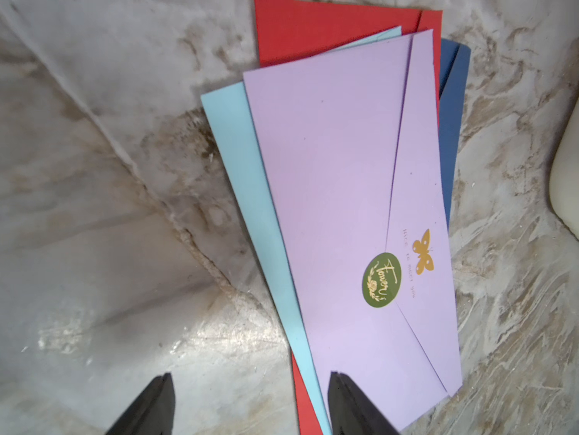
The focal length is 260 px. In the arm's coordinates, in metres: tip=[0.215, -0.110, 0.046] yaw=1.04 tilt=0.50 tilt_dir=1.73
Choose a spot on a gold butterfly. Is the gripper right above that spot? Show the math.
Gold butterfly: pixel (423, 252)
Going straight down, the gripper lands at: (223, 337)
Error right in the picture ≈ 0.135 m
Error up in the picture ≈ 0.031 m
Picture right, in the arm's axes = (cos(yaw), sin(yaw)) = (cos(1.04), sin(1.04)) = (0.506, 0.862)
Picture up, in the arm's axes = (-sin(yaw), cos(yaw)) = (-0.862, 0.506)
Move = error right × picture right + error up × picture up = 0.135 × (0.506, 0.862) + 0.031 × (-0.862, 0.506) = (0.042, 0.132) m
Goal = tip + move = (0.215, -0.110) + (0.042, 0.132) = (0.257, 0.022) m
Distance to move = √(0.042² + 0.132²) = 0.139 m
Lined up (within 0.02 m)? 0.139 ≥ 0.02, so no
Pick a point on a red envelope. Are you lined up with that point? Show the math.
Red envelope: pixel (327, 24)
Going straight down, the gripper lands at: (223, 337)
Error right in the picture ≈ 0.053 m
Error up in the picture ≈ 0.140 m
Picture right, in the arm's axes = (cos(yaw), sin(yaw)) = (cos(1.04), sin(1.04)) = (0.506, 0.862)
Picture up, in the arm's axes = (-sin(yaw), cos(yaw)) = (-0.862, 0.506)
Move = error right × picture right + error up × picture up = 0.053 × (0.506, 0.862) + 0.140 × (-0.862, 0.506) = (-0.094, 0.117) m
Goal = tip + move = (0.215, -0.110) + (-0.094, 0.117) = (0.121, 0.007) m
Distance to move = √((-0.094)² + 0.117²) = 0.150 m
Lined up (within 0.02 m)? 0.150 ≥ 0.02, so no
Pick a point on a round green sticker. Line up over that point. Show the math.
Round green sticker: pixel (382, 280)
Going straight down, the gripper lands at: (223, 337)
Error right in the picture ≈ 0.102 m
Error up in the picture ≈ 0.016 m
Picture right, in the arm's axes = (cos(yaw), sin(yaw)) = (cos(1.04), sin(1.04)) = (0.506, 0.862)
Picture up, in the arm's axes = (-sin(yaw), cos(yaw)) = (-0.862, 0.506)
Move = error right × picture right + error up × picture up = 0.102 × (0.506, 0.862) + 0.016 × (-0.862, 0.506) = (0.038, 0.096) m
Goal = tip + move = (0.215, -0.110) + (0.038, 0.096) = (0.253, -0.014) m
Distance to move = √(0.038² + 0.096²) = 0.103 m
Lined up before moving (within 0.02 m)? 0.103 ≥ 0.02, so no
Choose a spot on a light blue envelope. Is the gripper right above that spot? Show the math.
Light blue envelope: pixel (239, 140)
Going straight down, the gripper lands at: (223, 337)
Error right in the picture ≈ 0.009 m
Error up in the picture ≈ 0.088 m
Picture right, in the arm's axes = (cos(yaw), sin(yaw)) = (cos(1.04), sin(1.04)) = (0.506, 0.862)
Picture up, in the arm's axes = (-sin(yaw), cos(yaw)) = (-0.862, 0.506)
Move = error right × picture right + error up × picture up = 0.009 × (0.506, 0.862) + 0.088 × (-0.862, 0.506) = (-0.071, 0.052) m
Goal = tip + move = (0.215, -0.110) + (-0.071, 0.052) = (0.144, -0.058) m
Distance to move = √((-0.071)² + 0.052²) = 0.088 m
Lined up (within 0.02 m)? 0.088 ≥ 0.02, so no
